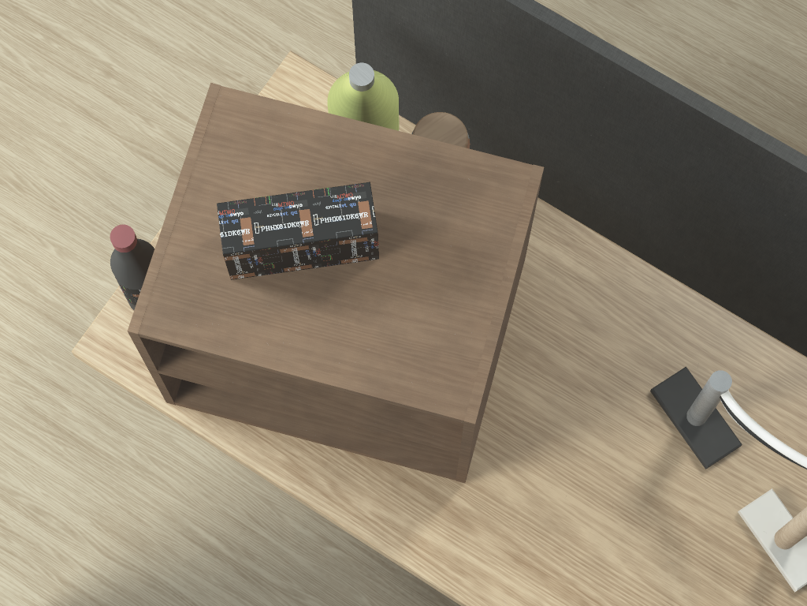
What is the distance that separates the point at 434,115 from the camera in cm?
223.0

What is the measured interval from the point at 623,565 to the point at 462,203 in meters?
0.53

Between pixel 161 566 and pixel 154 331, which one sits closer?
pixel 154 331

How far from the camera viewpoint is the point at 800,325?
2.62m

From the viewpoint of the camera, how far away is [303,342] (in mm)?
1914

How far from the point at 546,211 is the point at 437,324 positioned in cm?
44.5

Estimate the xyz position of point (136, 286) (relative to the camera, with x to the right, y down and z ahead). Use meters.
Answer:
(-0.334, -0.020, 2.146)

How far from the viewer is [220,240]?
195.1cm

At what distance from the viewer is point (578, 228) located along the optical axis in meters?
2.30

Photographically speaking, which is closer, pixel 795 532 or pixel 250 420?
pixel 795 532

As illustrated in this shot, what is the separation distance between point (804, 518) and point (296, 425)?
2.122 ft

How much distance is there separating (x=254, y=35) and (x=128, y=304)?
3.131ft

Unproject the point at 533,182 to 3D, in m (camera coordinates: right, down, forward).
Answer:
(0.150, -0.138, 1.971)

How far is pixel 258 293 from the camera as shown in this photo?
6.337ft

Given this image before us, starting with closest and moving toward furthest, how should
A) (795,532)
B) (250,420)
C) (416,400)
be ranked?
(416,400), (795,532), (250,420)

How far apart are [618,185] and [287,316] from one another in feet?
2.65

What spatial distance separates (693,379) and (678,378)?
0.02 m

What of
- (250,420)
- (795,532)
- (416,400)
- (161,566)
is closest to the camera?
(416,400)

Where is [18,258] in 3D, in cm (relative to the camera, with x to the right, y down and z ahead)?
(-66.5, -7.7, 296.2)

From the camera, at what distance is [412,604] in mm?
2785

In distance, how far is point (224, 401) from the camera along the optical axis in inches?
87.38

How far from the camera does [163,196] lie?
9.831 feet

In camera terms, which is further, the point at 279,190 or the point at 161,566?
the point at 161,566
